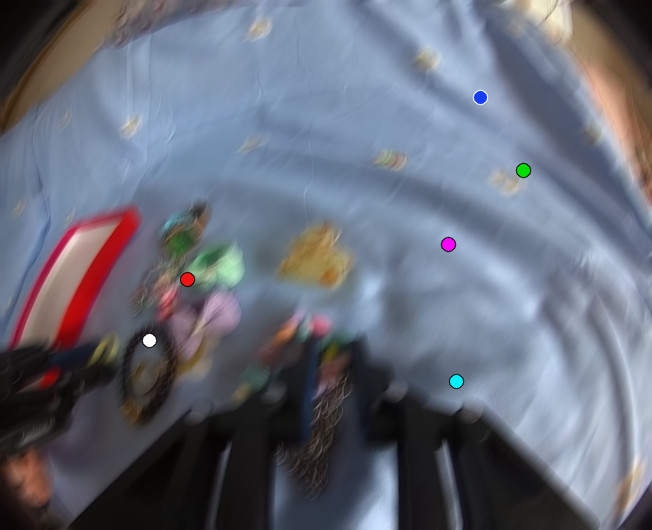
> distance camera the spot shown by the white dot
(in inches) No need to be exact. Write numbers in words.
Six inches
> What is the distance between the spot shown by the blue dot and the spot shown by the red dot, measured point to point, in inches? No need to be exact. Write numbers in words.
Nineteen inches
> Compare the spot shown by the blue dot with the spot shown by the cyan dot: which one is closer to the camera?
The spot shown by the cyan dot
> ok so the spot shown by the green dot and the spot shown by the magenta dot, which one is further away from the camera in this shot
The spot shown by the green dot
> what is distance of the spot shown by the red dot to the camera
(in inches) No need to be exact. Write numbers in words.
Six inches
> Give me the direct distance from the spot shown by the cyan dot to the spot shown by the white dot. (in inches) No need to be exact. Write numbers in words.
Eight inches
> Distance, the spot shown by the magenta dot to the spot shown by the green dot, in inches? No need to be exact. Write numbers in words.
Nine inches
